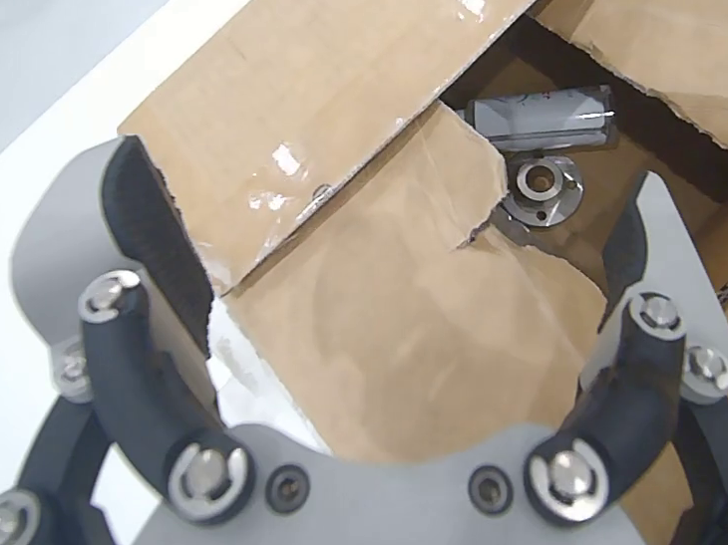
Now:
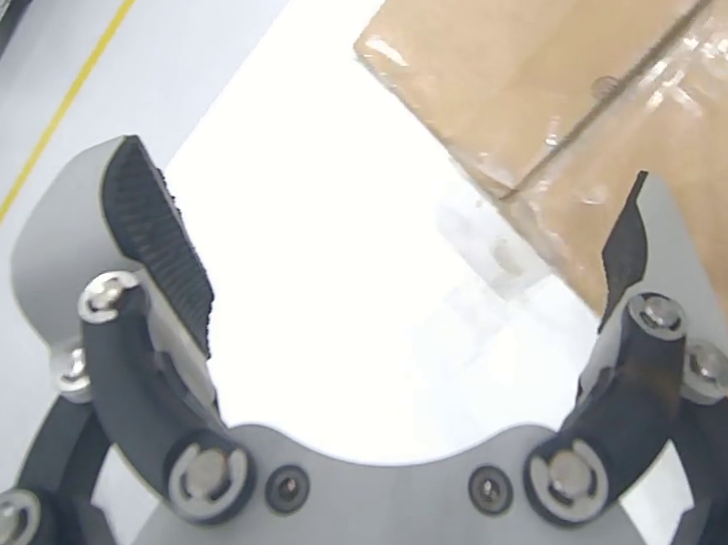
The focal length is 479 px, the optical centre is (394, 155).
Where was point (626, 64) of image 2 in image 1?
[343, 175]
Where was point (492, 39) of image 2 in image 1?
[241, 138]
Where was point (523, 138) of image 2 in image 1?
[252, 237]
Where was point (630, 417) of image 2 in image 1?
on the gripper
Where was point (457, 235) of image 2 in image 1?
hidden
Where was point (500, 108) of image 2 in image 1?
[237, 205]
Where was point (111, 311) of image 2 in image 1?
on the gripper
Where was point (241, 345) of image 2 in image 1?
out of view
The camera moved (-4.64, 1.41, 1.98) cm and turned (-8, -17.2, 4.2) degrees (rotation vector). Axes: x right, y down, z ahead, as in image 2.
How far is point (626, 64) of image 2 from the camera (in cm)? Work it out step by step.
In image 1: (343, 175)
Lens distortion: small
With the camera's turn undone = (343, 175) rotated by (8, 17.2, -4.2) degrees = (487, 106)
Parallax in x = 487 - 626 = -139 px
Pixels from centre = 487 - 394 = 93 px
Depth = (focal length * move right - pixels from centre * move ahead) / parallax = (479 * (-4.64) - 93 * 1.98) / (-139) = (-2222.56 - 184.14) / (-139) = -2406.7 / (-139) = 17.3 cm
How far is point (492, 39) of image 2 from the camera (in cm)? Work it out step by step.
In image 1: (241, 138)
Lens distortion: small
With the camera's turn undone = (241, 138) rotated by (8, 17.2, -4.2) degrees = (386, 78)
Parallax in x = 386 - 492 = -106 px
Pixels from centre = 386 - 394 = -8 px
Depth = (focal length * move right - pixels from centre * move ahead) / parallax = (479 * (-4.64) - (-8) * 1.98) / (-106) = (-2222.56 - (-15.84)) / (-106) = -2206.72 / (-106) = 20.8 cm
